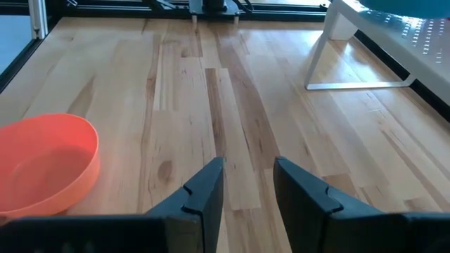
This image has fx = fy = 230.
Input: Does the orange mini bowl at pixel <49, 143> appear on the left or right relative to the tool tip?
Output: left
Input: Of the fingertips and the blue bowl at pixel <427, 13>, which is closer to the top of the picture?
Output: the blue bowl at pixel <427, 13>
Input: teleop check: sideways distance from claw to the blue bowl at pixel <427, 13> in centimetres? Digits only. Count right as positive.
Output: 18.5
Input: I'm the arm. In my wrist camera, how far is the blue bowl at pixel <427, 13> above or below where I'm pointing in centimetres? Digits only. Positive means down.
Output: -8.2
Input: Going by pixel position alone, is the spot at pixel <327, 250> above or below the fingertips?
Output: below
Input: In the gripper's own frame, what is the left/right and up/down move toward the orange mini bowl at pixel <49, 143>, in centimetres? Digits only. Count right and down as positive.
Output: -22.7, 5.8
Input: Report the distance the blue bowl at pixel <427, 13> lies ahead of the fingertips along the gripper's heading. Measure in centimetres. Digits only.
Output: 15.4
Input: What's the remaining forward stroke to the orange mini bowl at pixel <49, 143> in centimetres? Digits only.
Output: 15.2
